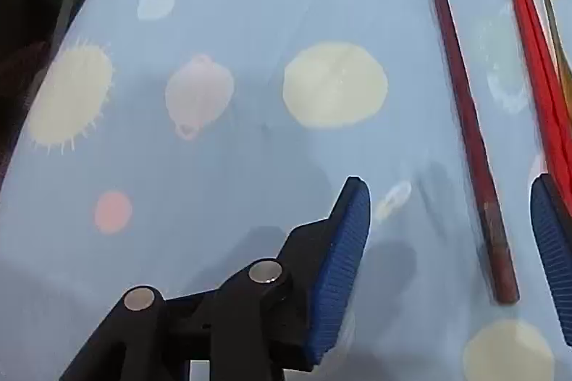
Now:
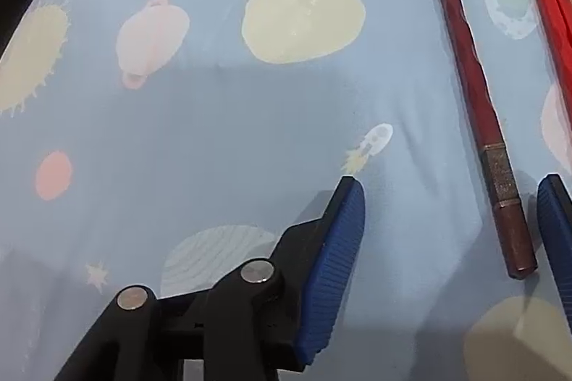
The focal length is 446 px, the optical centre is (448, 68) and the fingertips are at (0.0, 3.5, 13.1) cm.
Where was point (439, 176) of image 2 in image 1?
[448, 229]
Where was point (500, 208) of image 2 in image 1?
[494, 253]
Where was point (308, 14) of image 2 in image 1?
[339, 84]
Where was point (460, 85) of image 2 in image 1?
[464, 152]
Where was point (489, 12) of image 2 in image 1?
[491, 89]
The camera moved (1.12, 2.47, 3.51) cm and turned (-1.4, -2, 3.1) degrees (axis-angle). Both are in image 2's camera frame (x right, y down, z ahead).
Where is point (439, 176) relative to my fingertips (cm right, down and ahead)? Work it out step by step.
Match in image 1: (448, 229)
Lens distortion: too large to triangulate
Depth: about 13.0 cm
Right of the camera = (x - centre x) * depth / focal length = (439 - 448) * 13.0 / 446 = -0.3 cm
Down from the camera = (y - centre y) * depth / focal length = (176 - 68) * 13.0 / 446 = 3.1 cm
From the fingertips = (right, down, depth) - fingertips = (-0.3, 3.1, 13.0) - (0.0, 3.5, 13.1) = (-0.3, -0.4, -0.1) cm
Would the fingertips close on that exact spot? yes
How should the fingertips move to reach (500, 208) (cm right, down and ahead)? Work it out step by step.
Match in image 1: (494, 253)
Lens distortion: too large to triangulate
Depth: about 12.3 cm
Right of the camera: about 1.5 cm
Down from the camera: about 4.0 cm
From the fingertips = (right, down, depth) - fingertips = (1.5, 4.0, 12.3) - (0.0, 3.5, 13.1) = (1.5, 0.5, -0.8) cm
Would the fingertips close on that exact spot? yes
